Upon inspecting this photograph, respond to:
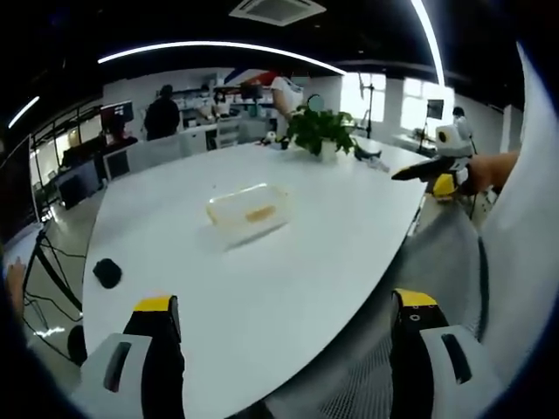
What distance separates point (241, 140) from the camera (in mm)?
2954

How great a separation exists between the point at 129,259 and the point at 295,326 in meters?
0.391

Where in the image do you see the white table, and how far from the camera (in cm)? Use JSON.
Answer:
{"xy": [323, 271], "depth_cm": 33.2}

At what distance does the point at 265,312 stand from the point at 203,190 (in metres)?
0.493

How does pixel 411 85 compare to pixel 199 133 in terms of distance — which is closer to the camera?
pixel 199 133

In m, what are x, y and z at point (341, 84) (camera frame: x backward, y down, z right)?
(-5.043, -4.286, 1.947)

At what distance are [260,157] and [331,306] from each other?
33.95 inches

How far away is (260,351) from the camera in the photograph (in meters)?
0.198

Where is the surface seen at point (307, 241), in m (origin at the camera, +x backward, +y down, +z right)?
(-0.405, 0.070, 0.051)

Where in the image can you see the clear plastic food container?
[247, 212]

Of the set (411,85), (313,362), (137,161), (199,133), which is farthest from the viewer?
(411,85)

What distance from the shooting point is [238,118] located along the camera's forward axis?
9.185 feet

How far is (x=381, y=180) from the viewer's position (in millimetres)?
749

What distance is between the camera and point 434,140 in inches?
91.47

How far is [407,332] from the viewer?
0.175ft

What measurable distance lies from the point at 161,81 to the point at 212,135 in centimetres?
293.3

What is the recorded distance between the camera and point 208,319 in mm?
233

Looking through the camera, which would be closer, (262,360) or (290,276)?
(262,360)

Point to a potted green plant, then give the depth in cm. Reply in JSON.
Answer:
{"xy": [319, 131], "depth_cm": 81.2}

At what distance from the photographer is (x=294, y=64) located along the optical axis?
4.719 meters
